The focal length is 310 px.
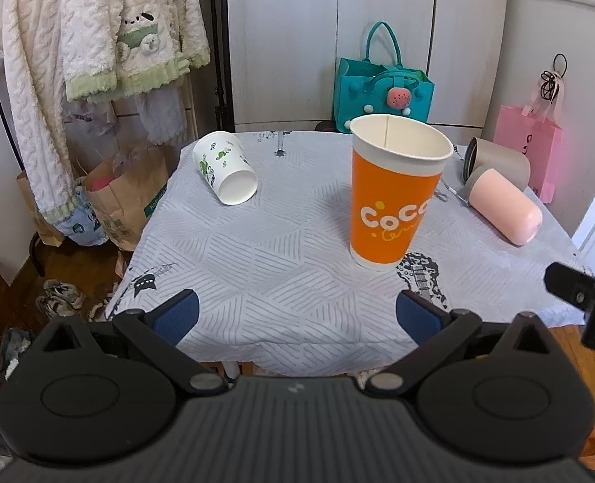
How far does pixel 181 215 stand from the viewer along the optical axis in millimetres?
355

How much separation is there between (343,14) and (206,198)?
82.3cm

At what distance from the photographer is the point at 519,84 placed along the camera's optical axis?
84.3cm

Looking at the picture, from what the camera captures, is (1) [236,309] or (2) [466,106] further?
(2) [466,106]

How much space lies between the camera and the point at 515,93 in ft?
2.881

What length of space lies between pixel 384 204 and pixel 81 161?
1420mm

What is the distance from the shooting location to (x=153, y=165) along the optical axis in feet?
3.269

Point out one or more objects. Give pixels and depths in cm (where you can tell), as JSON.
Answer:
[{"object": "rack", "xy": [219, 48]}, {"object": "grey cup", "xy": [497, 164], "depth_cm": 37.7}, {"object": "orange paper cup", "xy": [394, 197], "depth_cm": 23.6}, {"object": "grey patterned cloth", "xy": [274, 255], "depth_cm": 31.5}, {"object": "pink bag", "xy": [530, 147], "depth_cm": 78.4}, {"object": "teal bag", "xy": [381, 90], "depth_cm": 78.4}]

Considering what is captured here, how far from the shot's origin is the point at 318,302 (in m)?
0.267

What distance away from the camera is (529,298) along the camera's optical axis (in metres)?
0.271

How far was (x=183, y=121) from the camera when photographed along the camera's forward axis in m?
1.003

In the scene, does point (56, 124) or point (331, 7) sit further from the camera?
point (331, 7)

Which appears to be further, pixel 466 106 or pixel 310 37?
pixel 466 106

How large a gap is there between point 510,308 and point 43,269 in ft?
5.523

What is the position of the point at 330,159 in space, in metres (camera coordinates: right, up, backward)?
(0.051, 0.128, -0.464)

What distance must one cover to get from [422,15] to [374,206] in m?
0.984

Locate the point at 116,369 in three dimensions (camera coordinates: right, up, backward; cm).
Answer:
(-4.0, -2.9, -5.5)

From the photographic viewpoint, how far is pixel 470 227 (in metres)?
0.357
